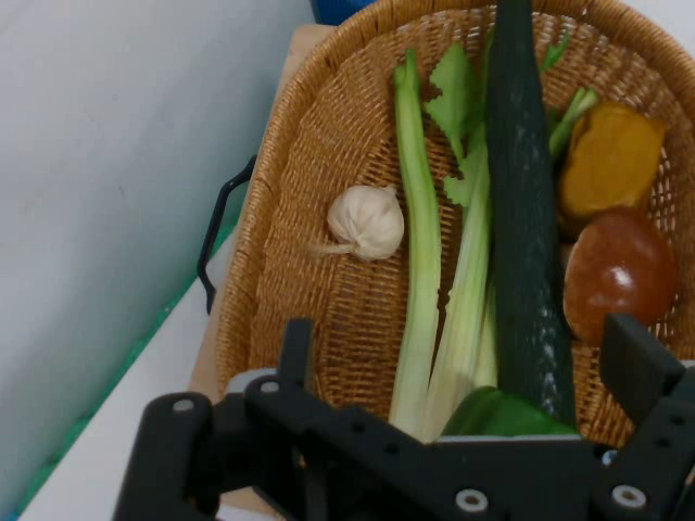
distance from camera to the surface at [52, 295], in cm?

55.0 cm.

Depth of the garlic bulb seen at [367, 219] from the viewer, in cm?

40.1 cm.

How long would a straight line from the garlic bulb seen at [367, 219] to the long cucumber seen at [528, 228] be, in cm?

9.5 cm.

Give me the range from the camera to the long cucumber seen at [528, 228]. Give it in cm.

37.3 cm.

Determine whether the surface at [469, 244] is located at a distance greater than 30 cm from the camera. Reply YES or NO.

YES.

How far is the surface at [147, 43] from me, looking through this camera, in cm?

53.2 cm.

